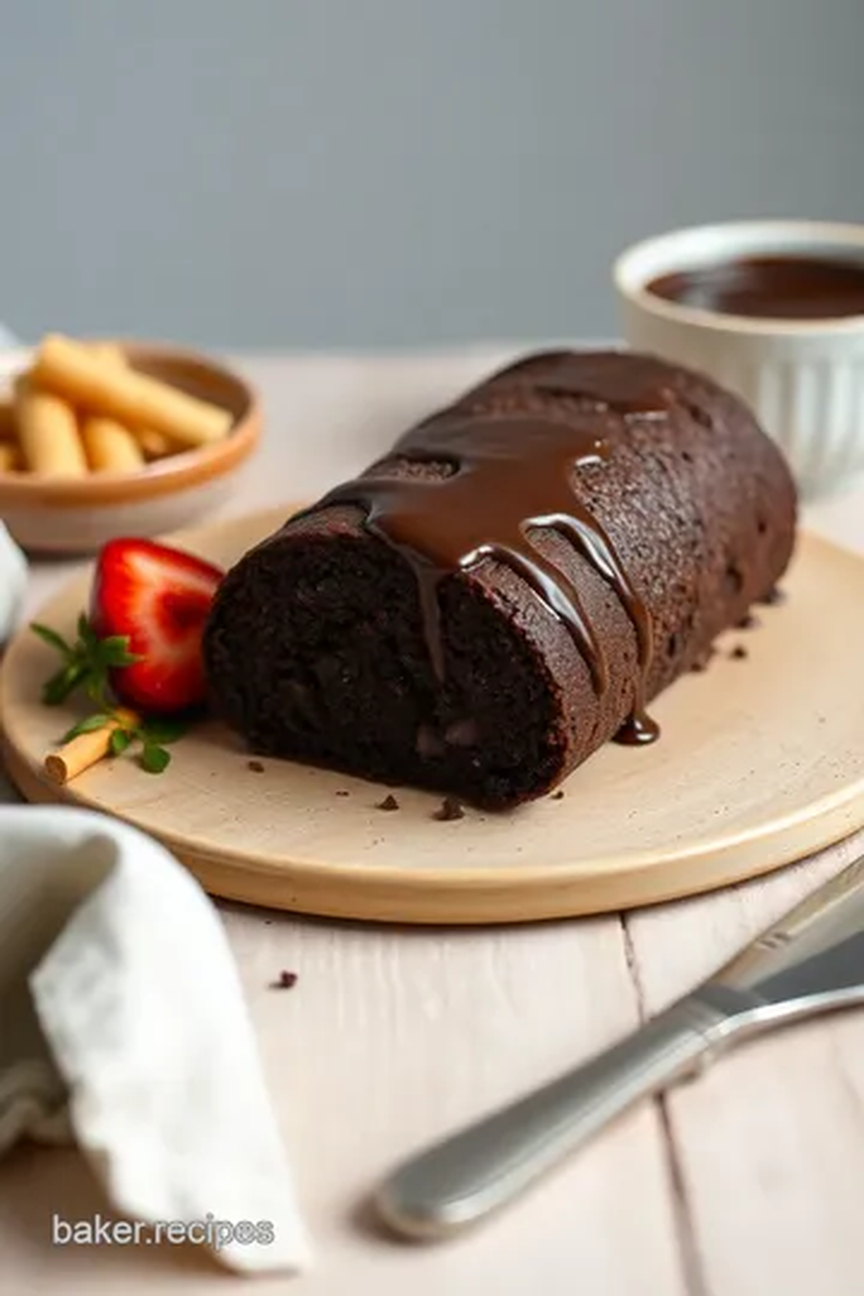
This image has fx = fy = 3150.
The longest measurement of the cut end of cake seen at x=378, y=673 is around 0.080 metres.
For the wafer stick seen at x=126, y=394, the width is 0.012 metres.
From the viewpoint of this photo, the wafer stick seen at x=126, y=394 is 0.796 metres away.
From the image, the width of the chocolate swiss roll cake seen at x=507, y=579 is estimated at 0.078 metres.
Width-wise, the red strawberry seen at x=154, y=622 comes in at 0.025 metres.
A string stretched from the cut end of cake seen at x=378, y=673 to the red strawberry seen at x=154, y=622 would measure 0.057 metres.
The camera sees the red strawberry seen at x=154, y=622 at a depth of 0.690 metres.
